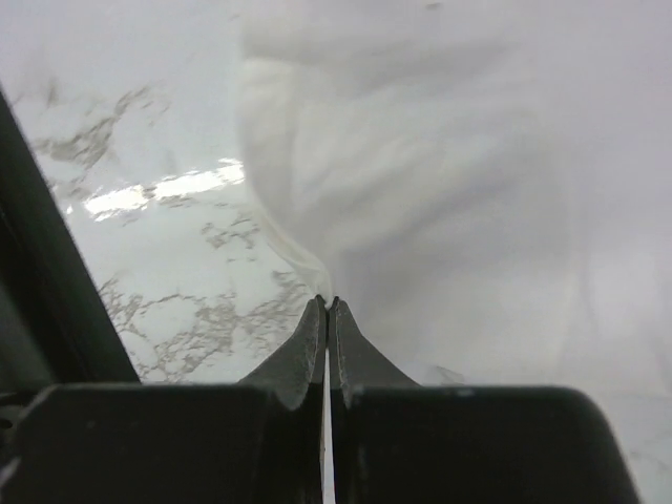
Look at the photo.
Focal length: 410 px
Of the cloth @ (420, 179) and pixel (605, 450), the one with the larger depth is the cloth @ (420, 179).
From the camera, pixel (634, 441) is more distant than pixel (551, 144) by 0.077 meters.
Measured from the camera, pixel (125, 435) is 0.031 meters away.
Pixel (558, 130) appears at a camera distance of 0.178 meters.
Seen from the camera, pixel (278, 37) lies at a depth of 0.156 meters.
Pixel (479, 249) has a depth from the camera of 0.196 meters.
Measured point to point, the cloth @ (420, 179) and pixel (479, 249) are 0.047 meters apart.
